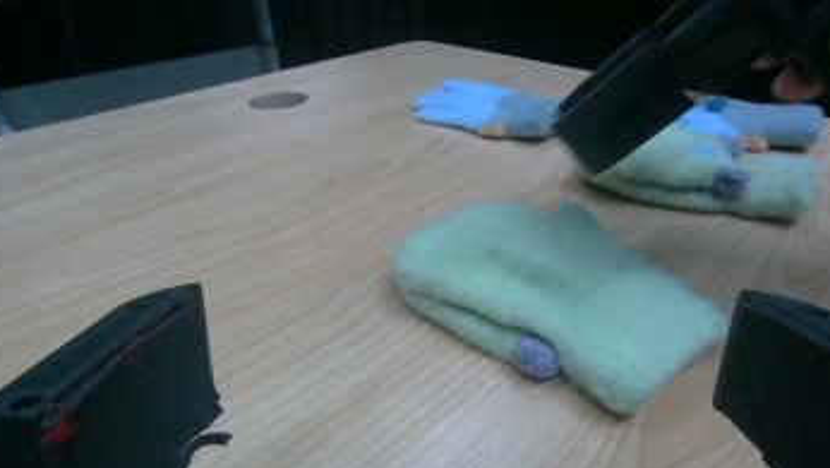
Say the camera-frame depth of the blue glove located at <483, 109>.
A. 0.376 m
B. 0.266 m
A
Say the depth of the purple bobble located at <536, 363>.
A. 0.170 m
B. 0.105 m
A
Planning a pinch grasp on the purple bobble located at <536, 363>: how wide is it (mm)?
15 mm
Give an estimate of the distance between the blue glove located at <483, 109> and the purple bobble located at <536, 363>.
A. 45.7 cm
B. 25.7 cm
B
